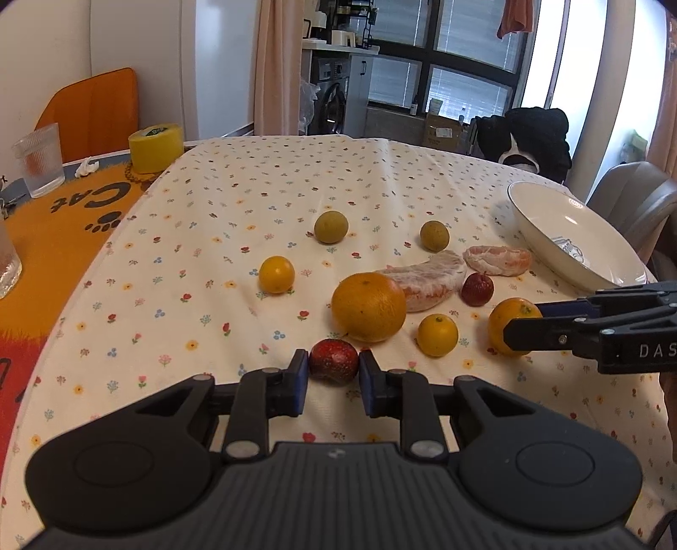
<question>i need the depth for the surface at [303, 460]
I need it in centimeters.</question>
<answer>5.6cm</answer>
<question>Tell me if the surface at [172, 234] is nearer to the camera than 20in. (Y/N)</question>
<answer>Y</answer>
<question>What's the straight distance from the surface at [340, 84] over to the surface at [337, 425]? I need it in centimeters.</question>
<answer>201.3cm</answer>
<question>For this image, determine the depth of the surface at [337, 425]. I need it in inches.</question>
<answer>5.7in</answer>
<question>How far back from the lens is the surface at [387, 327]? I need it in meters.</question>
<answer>0.170m</answer>
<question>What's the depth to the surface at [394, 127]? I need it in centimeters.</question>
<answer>249.8cm</answer>
